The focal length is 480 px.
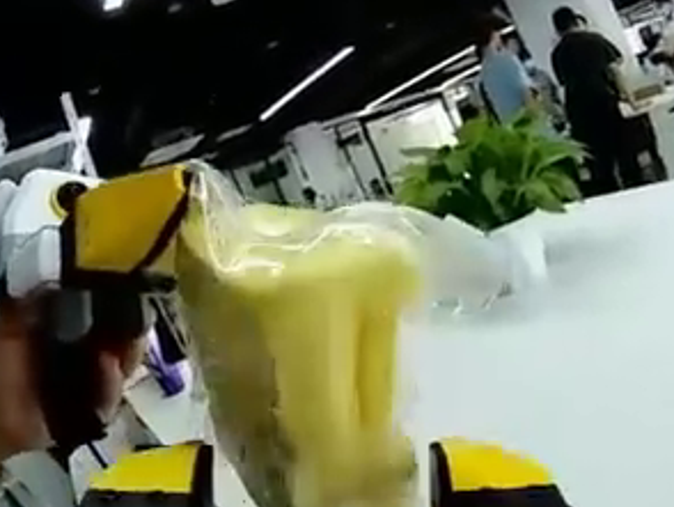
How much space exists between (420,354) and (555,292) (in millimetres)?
252

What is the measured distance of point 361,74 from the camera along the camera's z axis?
5.522m

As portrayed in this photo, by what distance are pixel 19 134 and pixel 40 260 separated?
4.585 metres

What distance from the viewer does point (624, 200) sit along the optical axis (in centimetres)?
102.0

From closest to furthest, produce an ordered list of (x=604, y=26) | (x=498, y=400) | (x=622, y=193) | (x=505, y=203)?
(x=498, y=400) → (x=505, y=203) → (x=622, y=193) → (x=604, y=26)

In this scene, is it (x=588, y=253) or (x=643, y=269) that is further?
(x=588, y=253)

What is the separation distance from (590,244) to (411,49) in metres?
5.089

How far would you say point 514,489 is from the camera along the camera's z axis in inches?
3.10

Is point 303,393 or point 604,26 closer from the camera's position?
point 303,393

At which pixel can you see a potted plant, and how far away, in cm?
(500, 180), 77.1 cm

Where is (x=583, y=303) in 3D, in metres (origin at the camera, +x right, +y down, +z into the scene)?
(0.375, 0.079, 0.666)

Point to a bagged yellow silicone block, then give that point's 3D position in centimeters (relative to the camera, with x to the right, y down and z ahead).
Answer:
[301,370], at (-0.7, 2.4, 9.7)

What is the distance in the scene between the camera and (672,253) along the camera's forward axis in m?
0.652

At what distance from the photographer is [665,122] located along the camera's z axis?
2562 mm

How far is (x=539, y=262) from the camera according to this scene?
2.816 ft

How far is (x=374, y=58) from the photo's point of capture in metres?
5.440

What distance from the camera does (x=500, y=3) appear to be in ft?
17.042

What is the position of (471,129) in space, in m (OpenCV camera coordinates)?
(0.229, -0.209, 0.783)

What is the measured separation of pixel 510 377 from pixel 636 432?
8.71 inches
